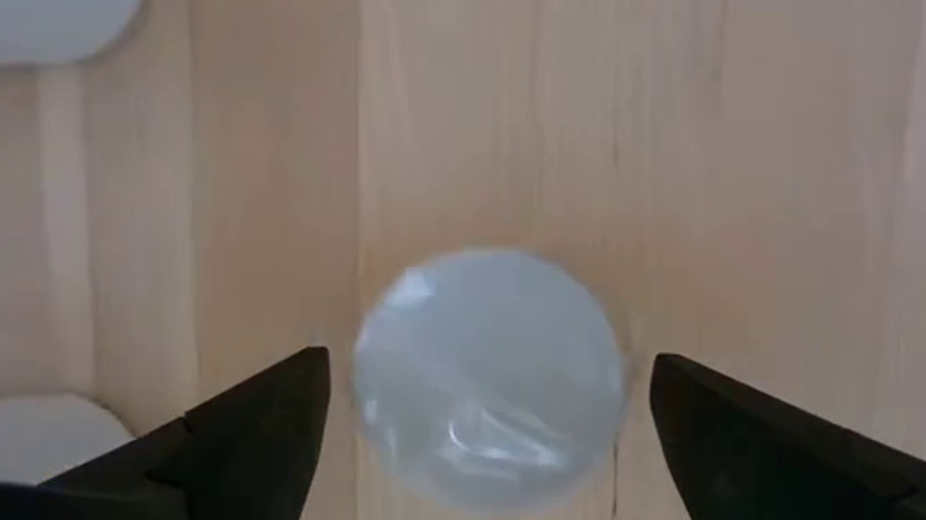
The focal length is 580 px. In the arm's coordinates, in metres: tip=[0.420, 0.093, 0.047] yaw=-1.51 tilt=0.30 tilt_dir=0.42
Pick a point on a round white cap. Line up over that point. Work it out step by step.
Round white cap: pixel (487, 378)
Spot straight below the gripper: (493, 380)
Gap right in the picture: about -0.001 m
Gap up in the picture: about 0.005 m
Picture right, in the arm's axes = (cos(yaw), sin(yaw)) = (cos(-1.51), sin(-1.51)) = (0.061, -0.998)
Picture up, in the arm's axes = (-sin(yaw), cos(yaw)) = (0.998, 0.061)
Move = gap right * picture right + gap up * picture up = -0.001 * (0.061, -0.998) + 0.005 * (0.998, 0.061) = (0.005, 0.001) m
Target = tip + move = (0.420, 0.093) + (0.005, 0.001) = (0.425, 0.094) m
Distance to move = sqrt(0.005^2 + 0.001^2) = 0.005 m
Already lined up (within 0.02 m)? 0.005 < 0.02, so yes
